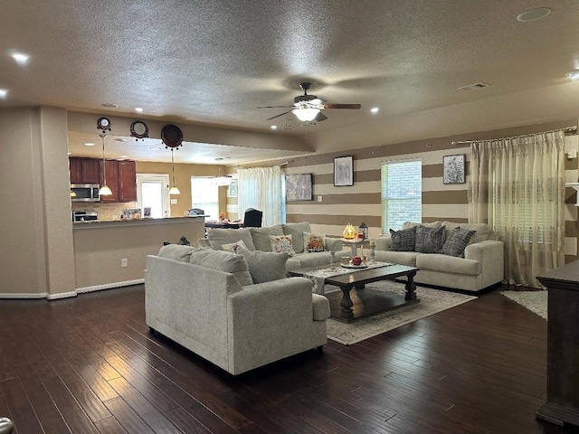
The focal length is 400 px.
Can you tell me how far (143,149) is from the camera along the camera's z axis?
8.35 meters

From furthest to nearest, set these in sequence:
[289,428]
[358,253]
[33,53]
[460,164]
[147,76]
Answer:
[358,253] → [460,164] → [147,76] → [33,53] → [289,428]

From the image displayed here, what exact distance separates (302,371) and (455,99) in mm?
4711

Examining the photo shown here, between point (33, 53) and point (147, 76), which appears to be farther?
point (147, 76)

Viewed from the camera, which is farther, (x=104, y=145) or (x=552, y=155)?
(x=104, y=145)

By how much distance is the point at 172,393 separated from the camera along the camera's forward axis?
2816 mm

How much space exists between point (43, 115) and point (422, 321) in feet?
18.4

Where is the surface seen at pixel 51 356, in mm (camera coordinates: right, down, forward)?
(-2118, 1242, 3559)

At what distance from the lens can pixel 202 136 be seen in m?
7.43

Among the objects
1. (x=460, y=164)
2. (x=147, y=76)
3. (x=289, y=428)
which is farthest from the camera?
(x=460, y=164)

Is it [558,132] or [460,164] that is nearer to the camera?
[558,132]

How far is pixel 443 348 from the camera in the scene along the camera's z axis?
11.6 ft

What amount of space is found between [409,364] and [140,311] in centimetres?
332

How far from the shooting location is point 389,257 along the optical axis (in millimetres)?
6227

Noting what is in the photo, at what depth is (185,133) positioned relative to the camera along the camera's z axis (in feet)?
23.5

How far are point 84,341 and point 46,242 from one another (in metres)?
2.43

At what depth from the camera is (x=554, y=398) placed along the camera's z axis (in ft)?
7.78

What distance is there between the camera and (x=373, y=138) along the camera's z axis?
782cm

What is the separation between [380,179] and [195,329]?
541cm

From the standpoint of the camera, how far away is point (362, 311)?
4.61 meters

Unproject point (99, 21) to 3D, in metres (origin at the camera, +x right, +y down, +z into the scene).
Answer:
(-1.42, -1.47, 3.00)

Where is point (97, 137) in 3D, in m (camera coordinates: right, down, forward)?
(-3.24, -1.33, 6.75)

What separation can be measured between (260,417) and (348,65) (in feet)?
11.1
